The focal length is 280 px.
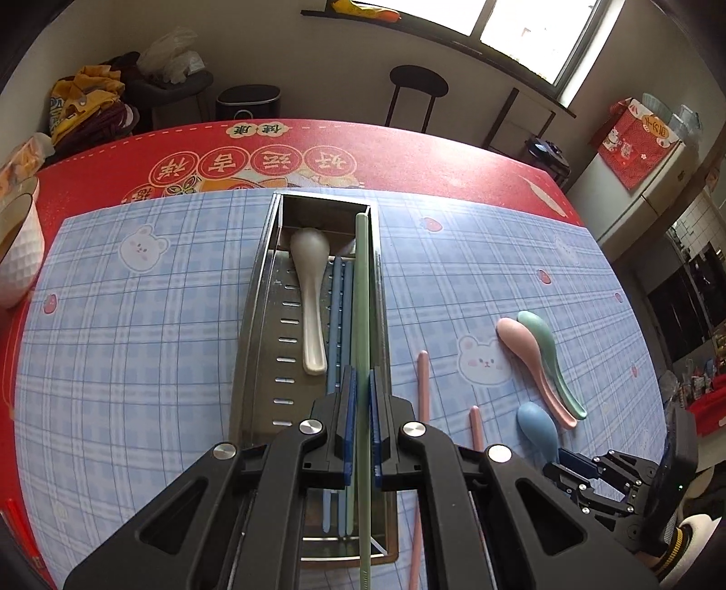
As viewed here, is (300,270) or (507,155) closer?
(300,270)

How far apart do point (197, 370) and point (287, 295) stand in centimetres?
9.6

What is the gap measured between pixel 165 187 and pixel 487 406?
1.402ft

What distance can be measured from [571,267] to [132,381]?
58.7cm

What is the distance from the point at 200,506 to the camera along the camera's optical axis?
42mm

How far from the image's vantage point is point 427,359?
223 mm

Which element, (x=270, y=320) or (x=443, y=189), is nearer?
(x=270, y=320)

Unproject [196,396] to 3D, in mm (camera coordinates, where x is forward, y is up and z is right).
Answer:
(171, -69, -120)

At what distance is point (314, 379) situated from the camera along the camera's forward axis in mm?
200

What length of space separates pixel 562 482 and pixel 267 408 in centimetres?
26.3

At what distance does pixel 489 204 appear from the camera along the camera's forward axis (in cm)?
38.7

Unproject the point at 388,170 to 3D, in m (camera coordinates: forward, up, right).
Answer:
(0.363, 0.186, 0.039)

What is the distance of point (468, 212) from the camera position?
358 mm

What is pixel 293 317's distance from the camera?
0.220m

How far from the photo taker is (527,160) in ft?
3.455

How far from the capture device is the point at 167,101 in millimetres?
525

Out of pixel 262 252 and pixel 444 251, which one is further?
pixel 444 251

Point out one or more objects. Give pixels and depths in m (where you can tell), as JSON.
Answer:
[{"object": "steel utensil tray", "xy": [258, 290], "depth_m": 0.184}, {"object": "green chopstick", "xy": [363, 317]}]
